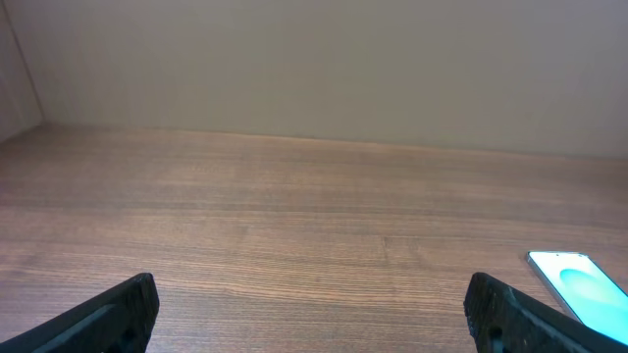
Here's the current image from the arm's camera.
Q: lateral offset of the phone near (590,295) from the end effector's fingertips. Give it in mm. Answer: Approximately 274 mm right.
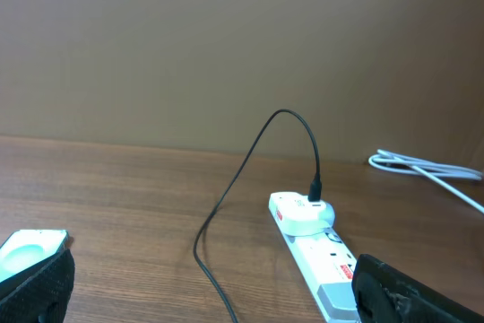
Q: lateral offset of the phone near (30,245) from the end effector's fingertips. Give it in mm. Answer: Approximately 217 mm left.
